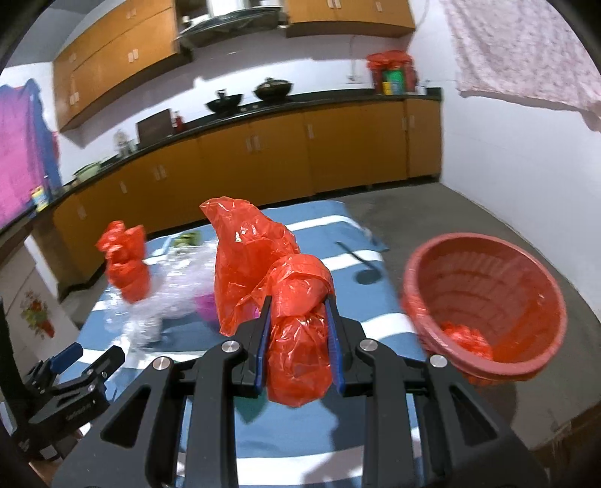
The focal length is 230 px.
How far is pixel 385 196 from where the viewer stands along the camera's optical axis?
1656 millimetres

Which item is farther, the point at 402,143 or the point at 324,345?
the point at 402,143

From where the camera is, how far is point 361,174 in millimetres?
1670

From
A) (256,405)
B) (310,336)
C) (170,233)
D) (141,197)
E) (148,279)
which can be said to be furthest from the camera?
(170,233)

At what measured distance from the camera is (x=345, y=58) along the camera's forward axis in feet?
5.191

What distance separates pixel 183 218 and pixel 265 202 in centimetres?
67.9

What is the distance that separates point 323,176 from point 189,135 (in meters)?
1.029

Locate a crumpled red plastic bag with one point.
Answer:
(286, 300)

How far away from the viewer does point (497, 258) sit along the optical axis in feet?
1.012

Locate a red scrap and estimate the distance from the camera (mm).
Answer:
(466, 338), 319 mm

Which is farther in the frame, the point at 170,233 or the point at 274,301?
the point at 170,233

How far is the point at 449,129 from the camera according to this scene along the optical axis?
1.397 metres

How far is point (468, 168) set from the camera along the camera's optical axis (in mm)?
1334

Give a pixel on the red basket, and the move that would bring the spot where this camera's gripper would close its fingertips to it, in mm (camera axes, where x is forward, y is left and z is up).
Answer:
(470, 240), offset (201, -296, 45)

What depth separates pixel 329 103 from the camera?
53.76 inches

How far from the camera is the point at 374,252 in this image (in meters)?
0.348

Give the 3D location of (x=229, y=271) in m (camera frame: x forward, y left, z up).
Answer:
(0.137, 0.044, -0.016)

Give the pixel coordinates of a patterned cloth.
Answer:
(526, 49)

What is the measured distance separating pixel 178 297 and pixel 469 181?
6.213ft

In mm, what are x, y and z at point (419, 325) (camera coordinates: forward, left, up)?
(217, -128, -87)

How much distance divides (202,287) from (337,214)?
0.307 m
